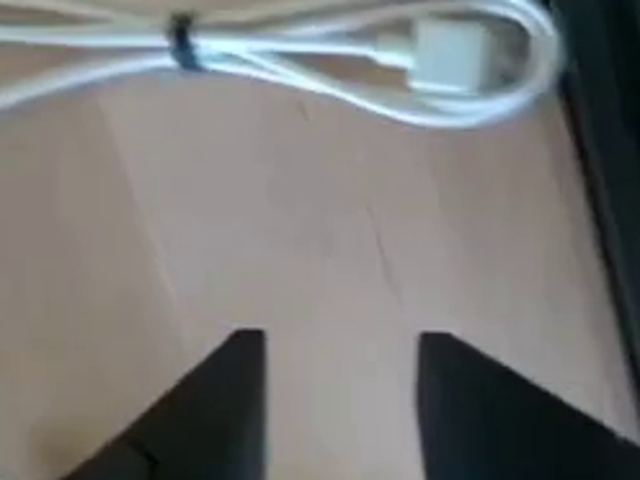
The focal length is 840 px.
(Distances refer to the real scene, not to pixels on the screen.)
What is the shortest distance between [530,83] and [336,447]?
0.322 feet

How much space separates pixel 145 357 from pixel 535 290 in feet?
0.311

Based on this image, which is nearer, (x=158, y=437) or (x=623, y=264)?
(x=158, y=437)

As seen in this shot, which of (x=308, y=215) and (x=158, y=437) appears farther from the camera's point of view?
(x=308, y=215)

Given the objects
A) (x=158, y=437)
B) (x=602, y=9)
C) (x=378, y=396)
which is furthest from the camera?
(x=378, y=396)

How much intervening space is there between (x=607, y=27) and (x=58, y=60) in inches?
4.74

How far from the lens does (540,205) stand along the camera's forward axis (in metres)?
0.194

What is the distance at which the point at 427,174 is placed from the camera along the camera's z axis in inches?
7.59

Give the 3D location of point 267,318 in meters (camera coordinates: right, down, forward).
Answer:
(-0.013, 0.019, 0.201)

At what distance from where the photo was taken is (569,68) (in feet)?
0.601

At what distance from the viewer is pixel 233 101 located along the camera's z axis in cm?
18.9

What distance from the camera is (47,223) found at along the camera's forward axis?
0.197m

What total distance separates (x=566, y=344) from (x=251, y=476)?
0.437 feet

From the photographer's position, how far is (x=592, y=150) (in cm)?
18.6

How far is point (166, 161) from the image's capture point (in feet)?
0.632

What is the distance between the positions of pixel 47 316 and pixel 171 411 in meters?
0.134

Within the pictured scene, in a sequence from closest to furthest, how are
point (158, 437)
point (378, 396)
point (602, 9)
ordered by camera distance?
point (158, 437) → point (602, 9) → point (378, 396)

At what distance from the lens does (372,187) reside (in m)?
0.194

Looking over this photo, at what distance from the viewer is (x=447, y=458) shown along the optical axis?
94 mm

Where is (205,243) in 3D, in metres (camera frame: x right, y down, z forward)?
(-0.027, 0.001, 0.197)

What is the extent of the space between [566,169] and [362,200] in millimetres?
46

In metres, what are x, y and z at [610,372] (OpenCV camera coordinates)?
(0.069, 0.032, 0.203)
